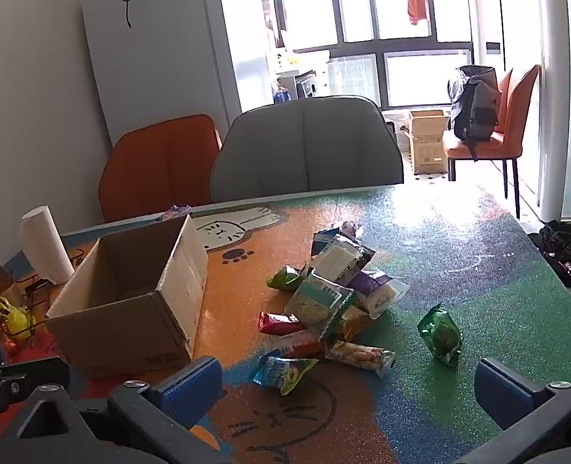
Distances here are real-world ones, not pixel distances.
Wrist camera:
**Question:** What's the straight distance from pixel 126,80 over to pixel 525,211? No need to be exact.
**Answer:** 2.1 m

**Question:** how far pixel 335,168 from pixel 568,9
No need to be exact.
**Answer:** 1.5 m

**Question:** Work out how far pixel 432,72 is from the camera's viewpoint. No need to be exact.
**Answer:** 3.1 m

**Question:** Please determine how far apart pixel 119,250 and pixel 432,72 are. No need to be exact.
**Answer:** 3.3 m

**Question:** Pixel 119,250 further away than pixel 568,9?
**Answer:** no

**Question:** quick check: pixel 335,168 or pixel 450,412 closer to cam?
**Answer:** pixel 450,412

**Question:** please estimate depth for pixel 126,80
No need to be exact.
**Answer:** 1.2 m

